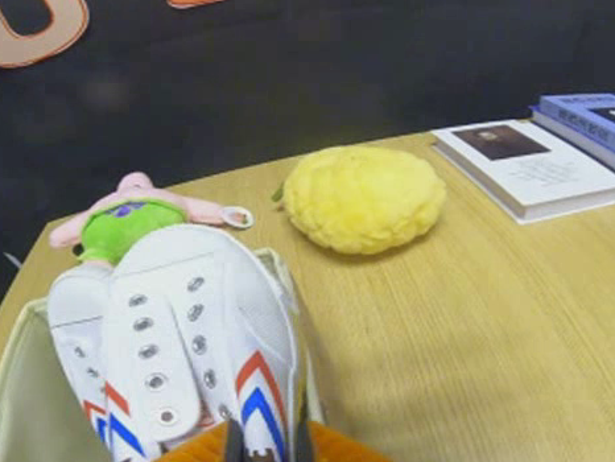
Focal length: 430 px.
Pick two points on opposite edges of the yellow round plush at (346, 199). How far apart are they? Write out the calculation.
True size ≈ 17.2 cm
Edges: (283, 199), (444, 199)
Apparent size = 444 − 283 = 161 px
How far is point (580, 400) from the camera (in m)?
0.27
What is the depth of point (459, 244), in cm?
43.8
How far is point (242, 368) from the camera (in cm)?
15.1
